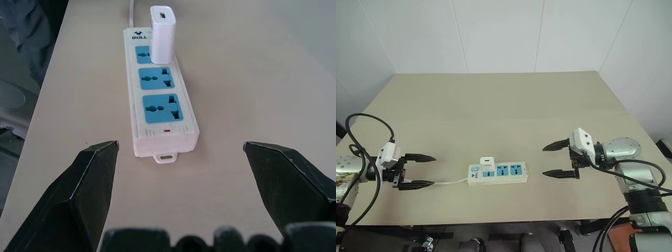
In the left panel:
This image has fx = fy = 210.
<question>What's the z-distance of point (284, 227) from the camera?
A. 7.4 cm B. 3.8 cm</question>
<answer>A</answer>
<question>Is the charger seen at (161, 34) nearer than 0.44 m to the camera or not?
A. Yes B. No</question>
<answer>A</answer>
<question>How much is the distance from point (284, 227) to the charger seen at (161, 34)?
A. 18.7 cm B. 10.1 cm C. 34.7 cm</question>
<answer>A</answer>
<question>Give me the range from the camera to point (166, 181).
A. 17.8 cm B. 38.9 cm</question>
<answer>A</answer>
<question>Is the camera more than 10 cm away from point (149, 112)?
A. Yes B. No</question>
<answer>A</answer>
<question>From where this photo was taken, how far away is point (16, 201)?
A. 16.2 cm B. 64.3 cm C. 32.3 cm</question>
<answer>A</answer>
